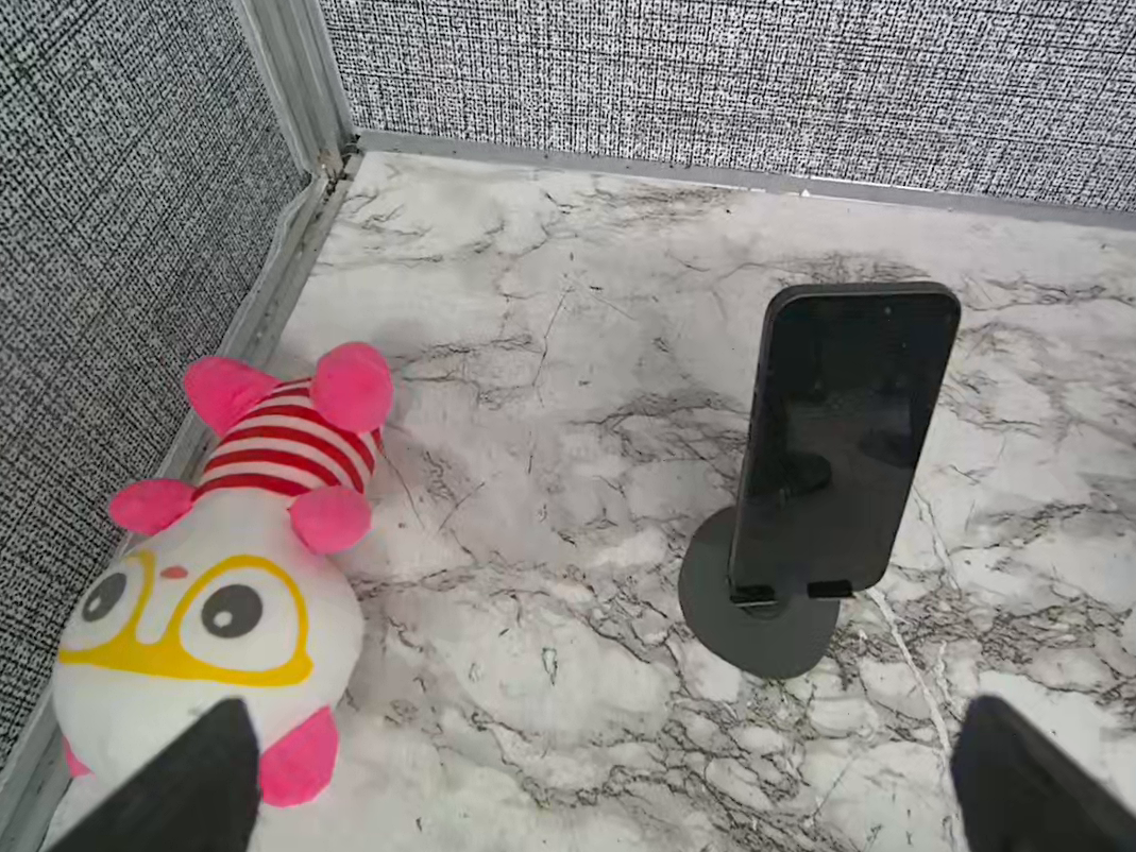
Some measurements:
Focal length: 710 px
Operator: If the photo is flipped horizontally, on which side of the phone at (857, 345) would the plush toy at (219, 615) appear: left or right?
a. right
b. left
Robot: a. right
Operator: Picture a shutter sliding up over the image from the bottom. Which gets covered first: the plush toy at (219, 615) or the phone at (857, 345)?
a. the plush toy
b. the phone
Robot: a. the plush toy
Operator: From which side of the photo should a sideways-moving cover start so that the plush toy at (219, 615) stays visible longer than the phone at (857, 345), right or left?
a. left
b. right
Robot: b. right
Operator: If the photo is rotated 90 degrees clockwise, which ends up farther right: the plush toy at (219, 615) or the phone at (857, 345)?
a. the phone
b. the plush toy
Robot: a. the phone
